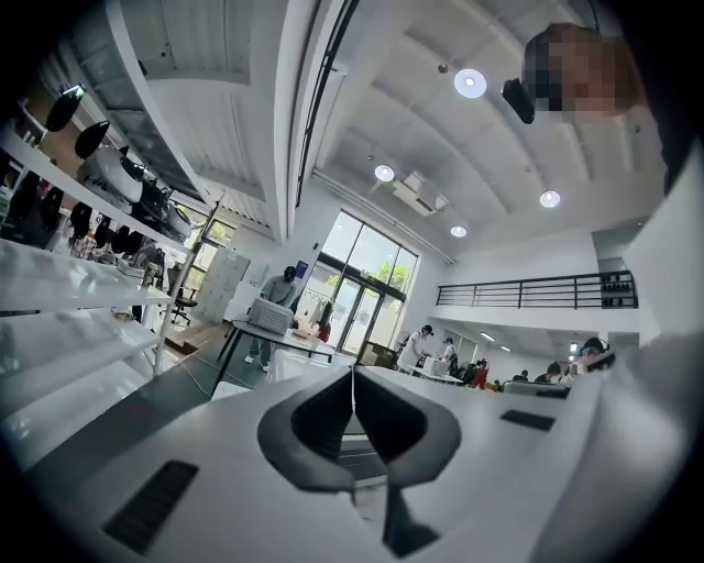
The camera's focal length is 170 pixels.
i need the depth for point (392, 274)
Estimated at 602.0 centimetres.
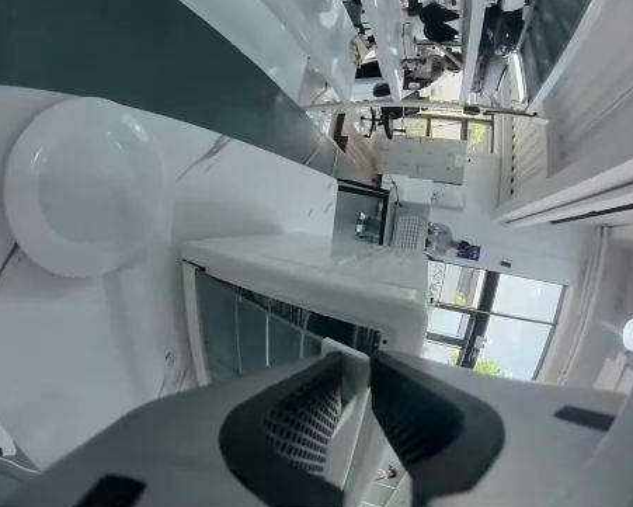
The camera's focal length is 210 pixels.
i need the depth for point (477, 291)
Estimated at 378.3 centimetres.
